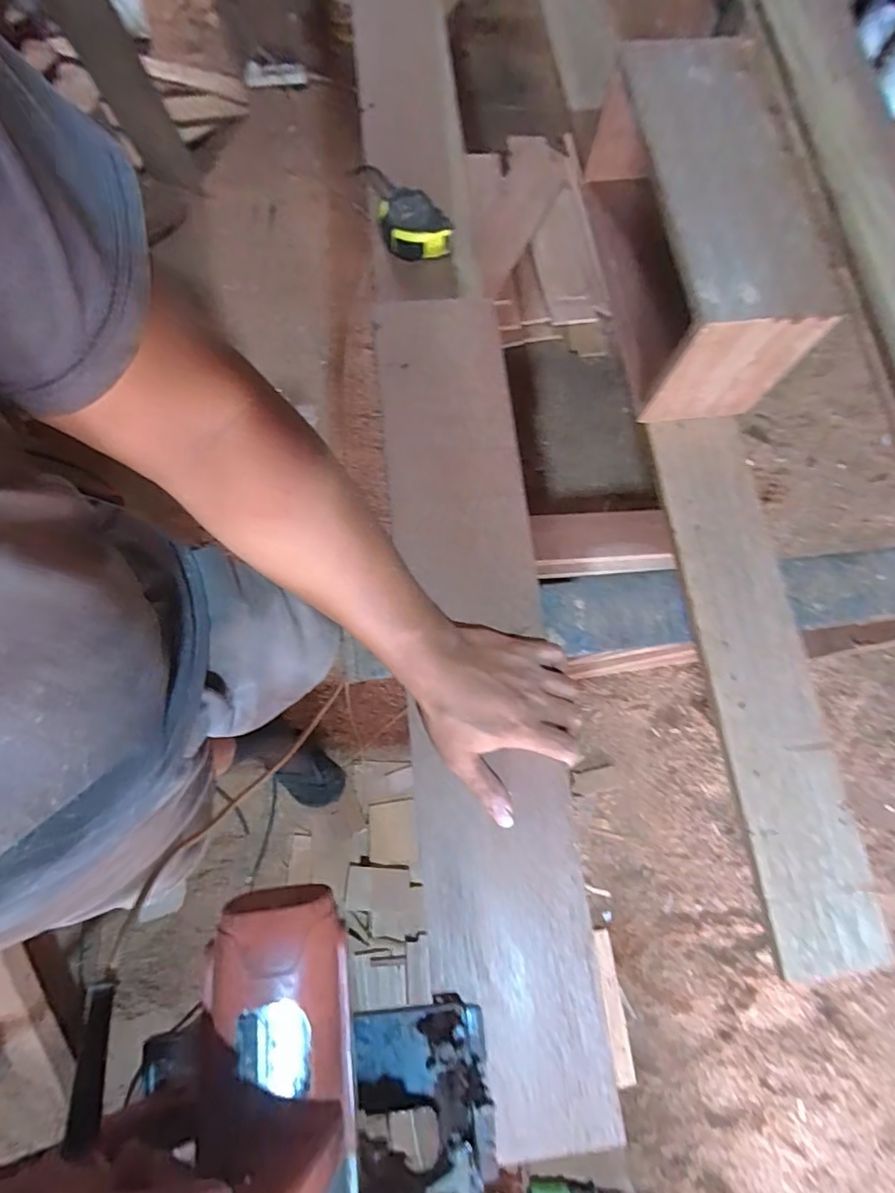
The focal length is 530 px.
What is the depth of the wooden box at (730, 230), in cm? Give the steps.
Opposite edges: (656, 40), (745, 413)
Actual size ≈ 39.6 cm
Size in the image = √((745 - 656)² + (413 - 40)²) = 383 px
Distance from the camera = focal length × actual size / size in the image = 530 × 39.6 / 383 = 54.8 cm
